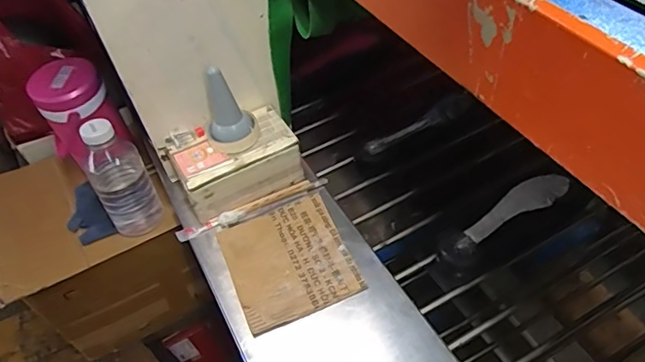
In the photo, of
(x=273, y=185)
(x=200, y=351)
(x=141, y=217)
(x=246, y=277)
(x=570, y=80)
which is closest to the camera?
(x=570, y=80)

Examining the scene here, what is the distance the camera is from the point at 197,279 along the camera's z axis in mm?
1089

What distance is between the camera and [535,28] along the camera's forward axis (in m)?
0.327

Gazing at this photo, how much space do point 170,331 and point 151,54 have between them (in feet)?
2.372

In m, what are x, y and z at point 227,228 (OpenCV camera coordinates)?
(-0.154, 0.077, 0.814)

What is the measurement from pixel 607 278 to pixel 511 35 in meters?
0.876

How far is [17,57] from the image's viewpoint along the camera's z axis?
0.935 m

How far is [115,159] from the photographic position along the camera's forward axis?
2.774 feet

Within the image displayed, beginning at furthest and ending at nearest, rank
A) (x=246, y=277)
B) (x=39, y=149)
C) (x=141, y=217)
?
(x=39, y=149) → (x=141, y=217) → (x=246, y=277)

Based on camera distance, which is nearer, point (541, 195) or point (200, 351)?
point (541, 195)

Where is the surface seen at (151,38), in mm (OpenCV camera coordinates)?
(-241, -201, 706)

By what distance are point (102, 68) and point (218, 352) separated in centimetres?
76.9

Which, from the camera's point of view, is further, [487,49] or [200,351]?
[200,351]

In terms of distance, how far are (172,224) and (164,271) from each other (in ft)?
0.461

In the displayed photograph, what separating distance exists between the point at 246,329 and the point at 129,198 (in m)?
0.366

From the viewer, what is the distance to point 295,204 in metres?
0.840

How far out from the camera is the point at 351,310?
0.702 metres

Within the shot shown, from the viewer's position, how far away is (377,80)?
111.6 cm

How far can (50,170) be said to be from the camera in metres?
1.070

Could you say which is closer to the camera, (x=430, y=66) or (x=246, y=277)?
(x=246, y=277)

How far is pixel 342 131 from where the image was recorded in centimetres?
103.2

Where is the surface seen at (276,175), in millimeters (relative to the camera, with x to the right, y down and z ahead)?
(-77, -9, 836)
